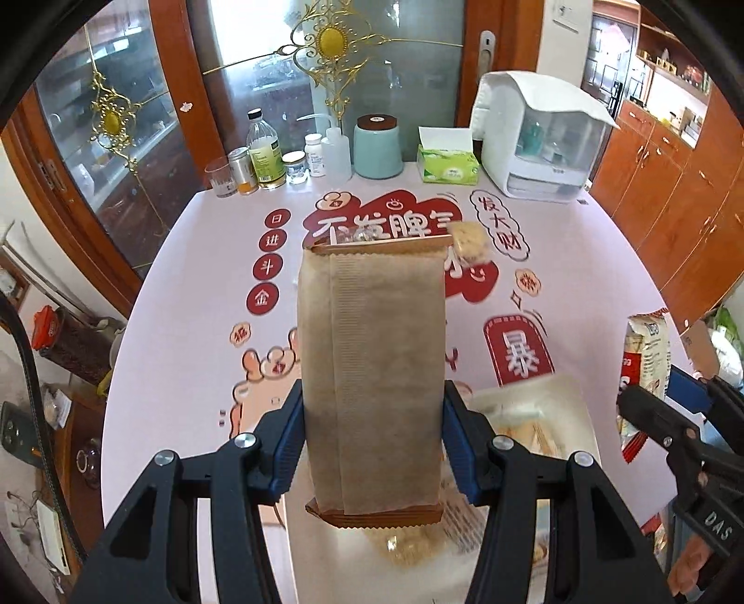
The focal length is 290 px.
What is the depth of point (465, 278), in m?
0.431
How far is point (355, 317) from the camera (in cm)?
9.5
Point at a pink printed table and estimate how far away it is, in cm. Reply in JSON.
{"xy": [186, 279], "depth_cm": 45.6}
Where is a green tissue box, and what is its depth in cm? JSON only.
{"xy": [447, 165], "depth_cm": 53.8}
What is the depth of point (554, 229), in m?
0.498
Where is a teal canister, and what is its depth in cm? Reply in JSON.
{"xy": [378, 146], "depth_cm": 52.3}
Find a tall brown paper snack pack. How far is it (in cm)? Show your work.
Location: (372, 363)
Edges: (302, 377), (443, 383)
Size in the image = √((443 − 302)² + (383 − 377)²) = 141 px
Physical size ≈ 4.9 cm
Depth = focal length × physical size / size in the image = 290 × 4.9 / 141 = 10.1 cm
